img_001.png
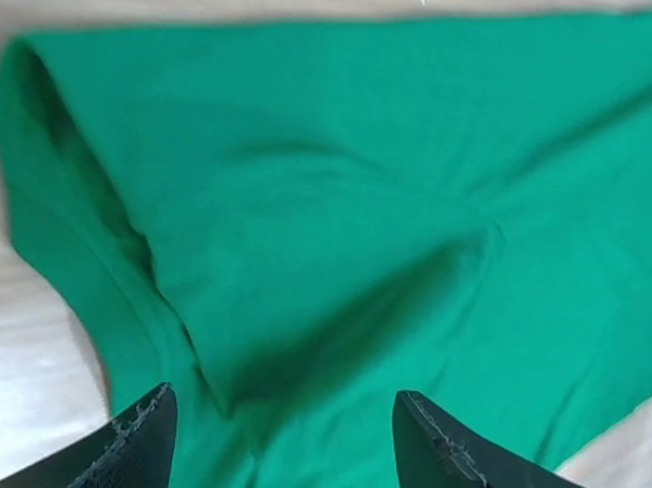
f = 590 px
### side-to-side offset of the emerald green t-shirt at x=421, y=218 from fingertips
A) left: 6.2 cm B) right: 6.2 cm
B

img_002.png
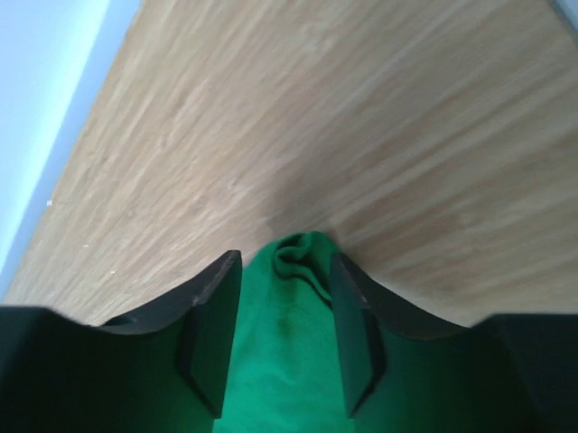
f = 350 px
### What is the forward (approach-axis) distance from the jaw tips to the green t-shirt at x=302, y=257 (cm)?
0.6 cm.

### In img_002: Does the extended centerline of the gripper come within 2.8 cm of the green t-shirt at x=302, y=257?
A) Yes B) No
A

